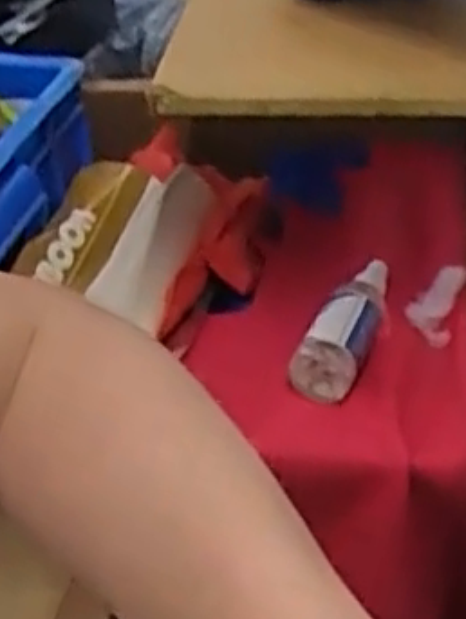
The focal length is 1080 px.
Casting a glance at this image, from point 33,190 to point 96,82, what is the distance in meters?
0.216

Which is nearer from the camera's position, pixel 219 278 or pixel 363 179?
pixel 219 278

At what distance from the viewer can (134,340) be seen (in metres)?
0.368

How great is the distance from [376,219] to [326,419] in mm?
287

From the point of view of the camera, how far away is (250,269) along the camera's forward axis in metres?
0.709

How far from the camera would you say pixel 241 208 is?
0.753m

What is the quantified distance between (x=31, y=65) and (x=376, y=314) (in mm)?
311

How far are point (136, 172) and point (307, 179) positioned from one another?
0.501ft

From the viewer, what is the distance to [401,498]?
0.568 m

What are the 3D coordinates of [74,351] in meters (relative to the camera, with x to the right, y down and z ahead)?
(-0.050, 0.013, 0.354)

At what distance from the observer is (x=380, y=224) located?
0.850m

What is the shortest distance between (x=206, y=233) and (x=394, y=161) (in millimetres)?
174

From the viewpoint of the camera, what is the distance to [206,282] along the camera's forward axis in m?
0.716

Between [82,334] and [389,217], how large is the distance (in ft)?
1.698

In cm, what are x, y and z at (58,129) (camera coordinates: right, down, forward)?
(-11.8, -12.3, 76.0)

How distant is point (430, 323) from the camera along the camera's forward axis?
0.667m

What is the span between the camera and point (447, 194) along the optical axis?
0.796m

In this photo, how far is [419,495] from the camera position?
0.562 meters

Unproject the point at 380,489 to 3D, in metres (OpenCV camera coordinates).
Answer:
(0.079, 0.097, 0.576)
